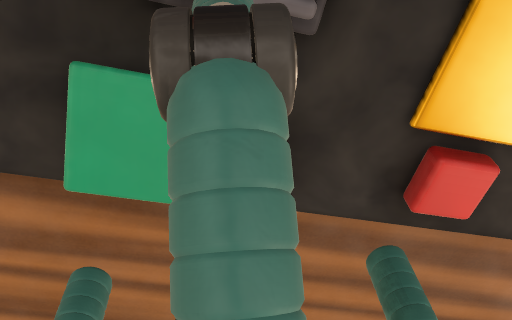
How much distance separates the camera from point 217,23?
0.156 feet

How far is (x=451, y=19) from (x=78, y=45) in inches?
7.22

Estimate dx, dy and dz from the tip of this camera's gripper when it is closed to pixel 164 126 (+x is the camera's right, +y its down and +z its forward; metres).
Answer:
(-0.037, -0.028, 0.070)

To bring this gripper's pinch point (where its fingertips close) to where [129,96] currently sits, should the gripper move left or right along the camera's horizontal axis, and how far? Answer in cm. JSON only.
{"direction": "left", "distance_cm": 5.1}

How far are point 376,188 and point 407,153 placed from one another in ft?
0.10

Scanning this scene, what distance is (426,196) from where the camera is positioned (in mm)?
258

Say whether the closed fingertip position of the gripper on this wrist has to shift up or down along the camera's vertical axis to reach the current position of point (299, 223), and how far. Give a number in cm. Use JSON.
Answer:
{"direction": "down", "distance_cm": 3.3}

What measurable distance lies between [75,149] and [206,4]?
0.15 meters

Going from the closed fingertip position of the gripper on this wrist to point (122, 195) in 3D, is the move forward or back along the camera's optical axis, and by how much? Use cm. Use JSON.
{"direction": "forward", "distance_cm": 8.3}

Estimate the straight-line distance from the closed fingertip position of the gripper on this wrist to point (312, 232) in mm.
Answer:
196

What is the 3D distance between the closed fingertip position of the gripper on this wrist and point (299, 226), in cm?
18.9

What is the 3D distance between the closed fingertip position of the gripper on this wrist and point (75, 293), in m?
0.06

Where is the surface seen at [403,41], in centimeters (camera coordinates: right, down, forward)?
(7.5, -6.0, 22.0)

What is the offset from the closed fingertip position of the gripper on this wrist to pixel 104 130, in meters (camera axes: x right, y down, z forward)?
(-0.064, -0.026, 0.068)

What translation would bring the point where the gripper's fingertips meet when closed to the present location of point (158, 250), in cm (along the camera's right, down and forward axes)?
(-6.5, 5.4, 18.4)

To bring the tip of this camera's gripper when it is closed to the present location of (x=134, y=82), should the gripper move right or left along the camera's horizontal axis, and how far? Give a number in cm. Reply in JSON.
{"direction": "left", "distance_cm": 4.8}

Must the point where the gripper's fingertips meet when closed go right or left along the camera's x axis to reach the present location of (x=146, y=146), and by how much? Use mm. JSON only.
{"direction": "left", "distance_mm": 46}

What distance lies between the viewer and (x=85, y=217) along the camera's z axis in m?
0.29

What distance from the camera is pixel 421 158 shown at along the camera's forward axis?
26.4 centimetres

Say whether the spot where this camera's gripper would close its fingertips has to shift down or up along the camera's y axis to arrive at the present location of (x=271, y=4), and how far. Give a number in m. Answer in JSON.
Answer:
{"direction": "up", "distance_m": 0.031}
